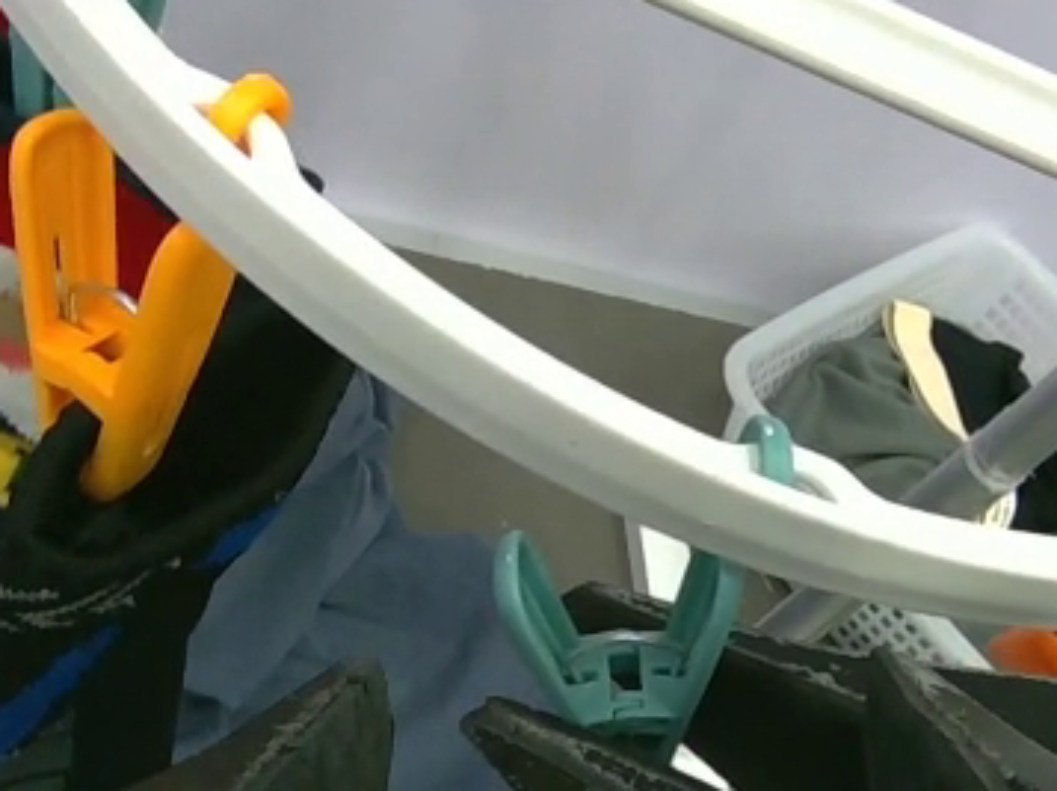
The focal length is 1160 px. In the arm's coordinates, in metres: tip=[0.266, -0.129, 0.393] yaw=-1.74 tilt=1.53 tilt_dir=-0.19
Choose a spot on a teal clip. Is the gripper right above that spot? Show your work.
Teal clip: at (623, 685)
Where the gripper would land: (549, 759)
Error right in the picture ≈ 0.011 m
Error up in the picture ≈ 0.013 m
Picture right, in the arm's axes = (cos(yaw), sin(yaw)) = (cos(-1.74), sin(-1.74)) = (-0.168, -0.986)
Picture up, in the arm's axes = (-sin(yaw), cos(yaw)) = (0.986, -0.168)
Move = error right × picture right + error up × picture up = 0.011 × (-0.168, -0.986) + 0.013 × (0.986, -0.168) = (0.011, -0.013) m
New position = tip + move = (0.266, -0.129) + (0.011, -0.013) = (0.277, -0.142) m
Length of the move = √(0.011² + (-0.013)²) = 0.017 m
Lined up (within 0.02 m)? 0.017 < 0.02, so yes
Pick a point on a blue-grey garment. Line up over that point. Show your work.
Blue-grey garment: at (341, 582)
Where the gripper would land: (549, 759)
Error right in the picture ≈ 0.016 m (measured in the arm's xy plane; from this camera angle, the point appears left of the landing spot)
Error up in the picture ≈ 0.237 m
Picture right, in the arm's axes = (cos(yaw), sin(yaw)) = (cos(-1.74), sin(-1.74)) = (-0.168, -0.986)
Picture up, in the arm's axes = (-sin(yaw), cos(yaw)) = (0.986, -0.168)
Move = error right × picture right + error up × picture up = 0.016 × (-0.168, -0.986) + 0.237 × (0.986, -0.168) = (0.231, -0.056) m
New position = tip + move = (0.266, -0.129) + (0.231, -0.056) = (0.497, -0.185) m
Length of the move = √(0.231² + (-0.056)²) = 0.238 m
Lined up before the move (within 0.02 m)? 0.238 ≥ 0.02, so no
